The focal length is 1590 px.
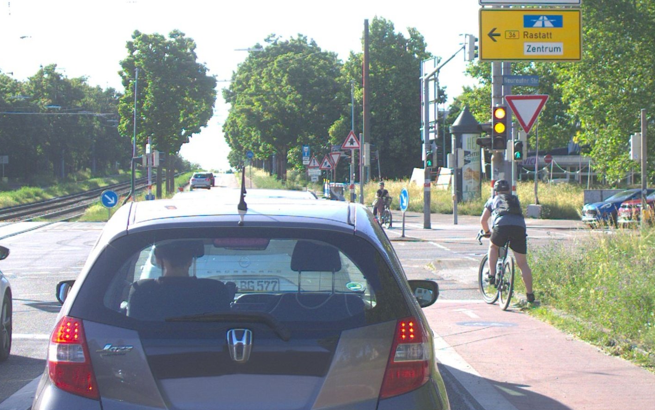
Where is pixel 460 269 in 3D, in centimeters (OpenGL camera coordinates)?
(260, -126, -3115)

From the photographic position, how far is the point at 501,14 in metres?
29.9

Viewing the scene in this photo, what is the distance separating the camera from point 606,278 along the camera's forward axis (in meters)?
19.8

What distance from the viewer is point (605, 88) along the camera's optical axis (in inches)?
3041

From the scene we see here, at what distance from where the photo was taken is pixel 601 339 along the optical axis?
55.3 feet

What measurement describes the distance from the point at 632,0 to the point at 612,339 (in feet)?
198

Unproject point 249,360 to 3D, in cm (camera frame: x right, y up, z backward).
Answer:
(-29, -57, -591)

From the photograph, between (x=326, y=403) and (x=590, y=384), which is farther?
(x=590, y=384)

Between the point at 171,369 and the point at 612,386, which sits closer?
the point at 171,369

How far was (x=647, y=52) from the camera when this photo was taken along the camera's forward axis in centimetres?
7561

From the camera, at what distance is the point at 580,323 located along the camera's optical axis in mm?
18119

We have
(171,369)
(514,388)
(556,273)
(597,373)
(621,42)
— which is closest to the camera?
(171,369)

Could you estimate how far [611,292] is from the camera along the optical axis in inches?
638

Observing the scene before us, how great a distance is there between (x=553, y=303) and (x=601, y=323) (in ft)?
10.9

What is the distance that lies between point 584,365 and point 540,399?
2.68 metres

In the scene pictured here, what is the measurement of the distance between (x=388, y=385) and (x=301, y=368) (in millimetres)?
329

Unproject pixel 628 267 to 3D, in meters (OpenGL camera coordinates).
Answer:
(3.57, -0.73, -18.88)

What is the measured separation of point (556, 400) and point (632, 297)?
436 centimetres

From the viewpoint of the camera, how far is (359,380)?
233 inches

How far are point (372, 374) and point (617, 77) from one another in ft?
238

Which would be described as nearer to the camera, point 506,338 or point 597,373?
point 597,373

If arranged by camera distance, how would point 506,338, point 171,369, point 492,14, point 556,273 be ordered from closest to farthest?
point 171,369
point 506,338
point 556,273
point 492,14

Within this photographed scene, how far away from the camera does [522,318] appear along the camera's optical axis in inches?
776
